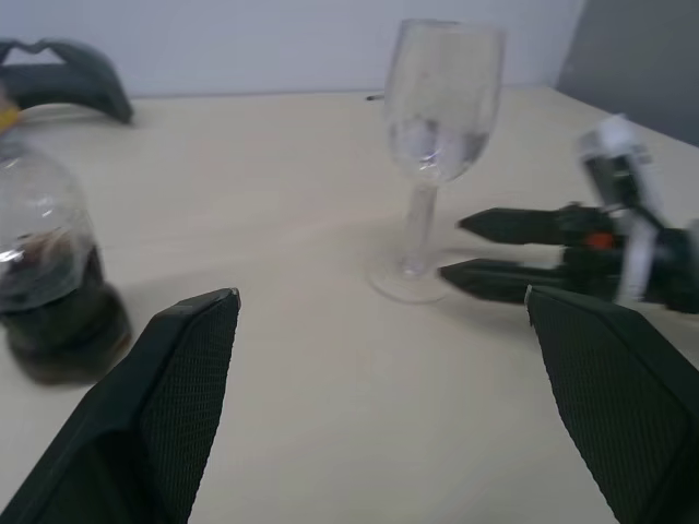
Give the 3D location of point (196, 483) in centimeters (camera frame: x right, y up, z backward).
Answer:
(-2.7, -3.8, -7.4)

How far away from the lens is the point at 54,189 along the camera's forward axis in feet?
0.646

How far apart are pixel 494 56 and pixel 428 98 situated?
0.040 meters

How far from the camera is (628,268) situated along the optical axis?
0.244m

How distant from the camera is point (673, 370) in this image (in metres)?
0.062

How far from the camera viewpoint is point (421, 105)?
0.791 ft

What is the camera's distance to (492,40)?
0.220m

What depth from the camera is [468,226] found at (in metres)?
0.353

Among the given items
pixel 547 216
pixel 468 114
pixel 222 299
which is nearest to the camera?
pixel 222 299

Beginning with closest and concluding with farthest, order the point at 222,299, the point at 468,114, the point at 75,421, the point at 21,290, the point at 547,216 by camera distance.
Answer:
the point at 75,421 → the point at 222,299 → the point at 21,290 → the point at 468,114 → the point at 547,216

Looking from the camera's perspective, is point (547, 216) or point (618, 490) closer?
point (618, 490)

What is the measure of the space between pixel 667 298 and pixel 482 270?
106 mm

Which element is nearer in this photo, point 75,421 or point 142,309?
point 75,421

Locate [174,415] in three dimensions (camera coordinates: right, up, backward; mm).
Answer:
(-27, -24, -66)

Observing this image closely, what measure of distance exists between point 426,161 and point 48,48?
46.5 cm

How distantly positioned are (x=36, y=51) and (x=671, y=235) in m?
0.611

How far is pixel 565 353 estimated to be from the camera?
0.087m

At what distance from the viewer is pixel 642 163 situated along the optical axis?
0.250 metres

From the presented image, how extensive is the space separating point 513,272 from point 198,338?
0.233 meters

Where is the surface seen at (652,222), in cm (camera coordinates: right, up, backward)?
(17.6, 2.4, -24.4)

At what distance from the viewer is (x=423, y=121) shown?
0.246m

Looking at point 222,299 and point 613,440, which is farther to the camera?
point 222,299

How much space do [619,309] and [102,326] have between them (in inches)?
9.19
